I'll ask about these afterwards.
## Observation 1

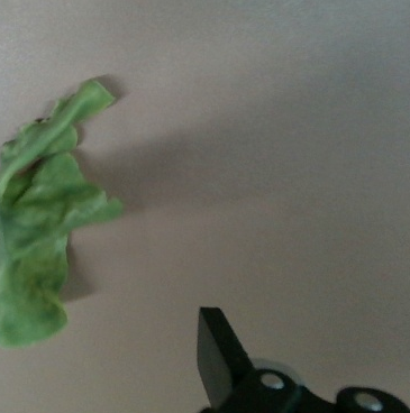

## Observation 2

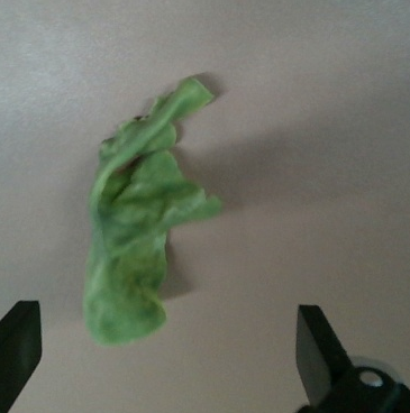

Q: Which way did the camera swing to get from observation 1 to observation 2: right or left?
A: left
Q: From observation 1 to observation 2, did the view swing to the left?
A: yes
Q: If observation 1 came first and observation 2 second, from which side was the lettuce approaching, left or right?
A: left
